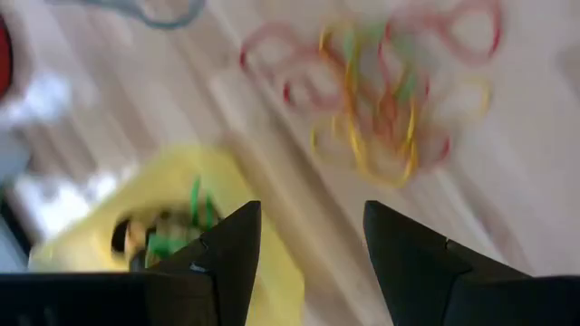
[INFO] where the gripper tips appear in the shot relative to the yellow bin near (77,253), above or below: above
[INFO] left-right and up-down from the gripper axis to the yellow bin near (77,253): left: 0.272 m, then down: 0.166 m
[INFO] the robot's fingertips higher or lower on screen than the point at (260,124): lower
